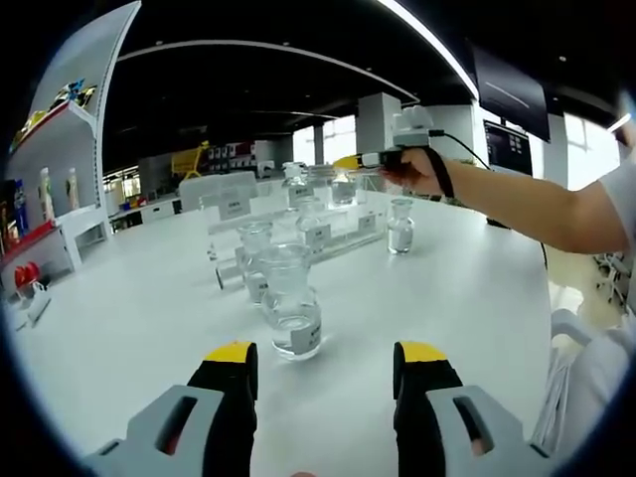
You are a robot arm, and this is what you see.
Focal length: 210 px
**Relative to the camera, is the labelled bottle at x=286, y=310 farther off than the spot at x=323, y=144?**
No

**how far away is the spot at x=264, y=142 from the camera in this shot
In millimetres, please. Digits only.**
5051

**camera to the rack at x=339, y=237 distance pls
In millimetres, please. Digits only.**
366

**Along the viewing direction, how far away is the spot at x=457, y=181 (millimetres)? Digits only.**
280

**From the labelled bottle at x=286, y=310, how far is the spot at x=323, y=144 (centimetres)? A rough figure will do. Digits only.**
582

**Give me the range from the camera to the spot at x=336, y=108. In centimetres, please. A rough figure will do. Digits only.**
454

